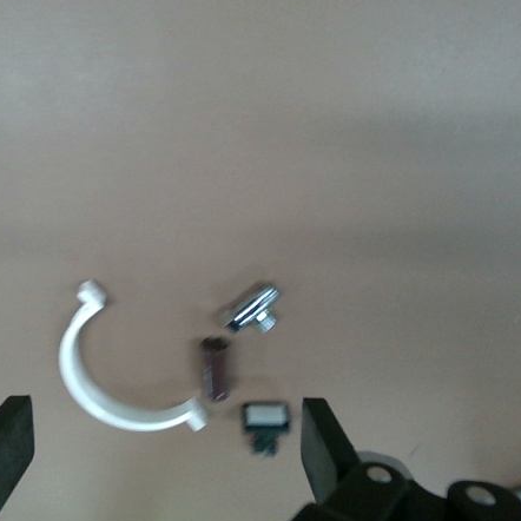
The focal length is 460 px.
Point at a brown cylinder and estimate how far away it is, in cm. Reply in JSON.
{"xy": [213, 345], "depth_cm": 46.9}
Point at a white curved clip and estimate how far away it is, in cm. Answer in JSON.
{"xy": [110, 410], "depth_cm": 50.0}
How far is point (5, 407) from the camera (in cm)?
14.0
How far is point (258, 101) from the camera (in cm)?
40.3
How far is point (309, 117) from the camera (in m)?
0.405
